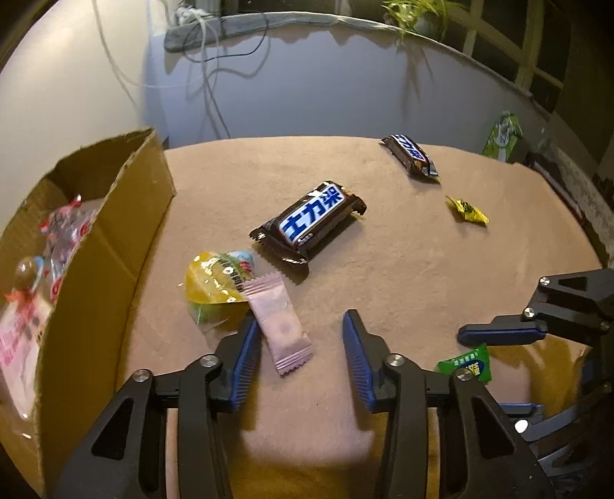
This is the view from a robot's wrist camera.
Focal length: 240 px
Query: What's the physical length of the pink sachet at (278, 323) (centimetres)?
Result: 4.9
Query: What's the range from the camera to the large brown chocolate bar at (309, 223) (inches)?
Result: 5.6
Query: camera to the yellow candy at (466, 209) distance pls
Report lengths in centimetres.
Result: 17.5
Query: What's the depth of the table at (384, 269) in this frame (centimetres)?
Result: 14.5
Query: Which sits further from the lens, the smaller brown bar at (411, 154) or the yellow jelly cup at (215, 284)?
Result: smaller brown bar
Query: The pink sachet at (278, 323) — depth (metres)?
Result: 0.110
